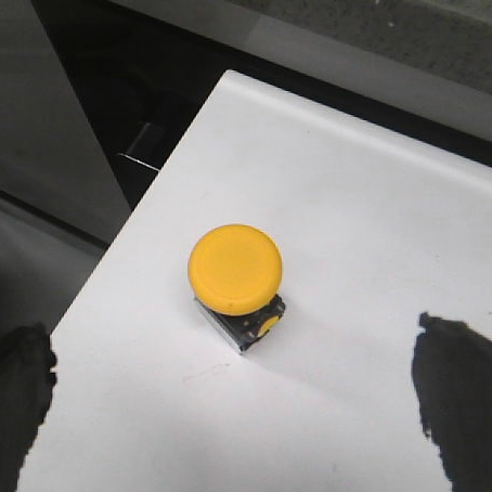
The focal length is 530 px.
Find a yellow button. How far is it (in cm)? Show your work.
Location: (235, 262)
Opposite edges: (189, 269), (281, 269)
Size in the image = 281 − 189 = 92 px
Actual size ≈ 3.7 cm
Depth = focal length × actual size ÷ size in the image = 530 × 3.7 ÷ 92 = 21.3 cm
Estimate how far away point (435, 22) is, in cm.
24.3
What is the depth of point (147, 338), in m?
0.274
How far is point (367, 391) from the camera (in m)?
0.259
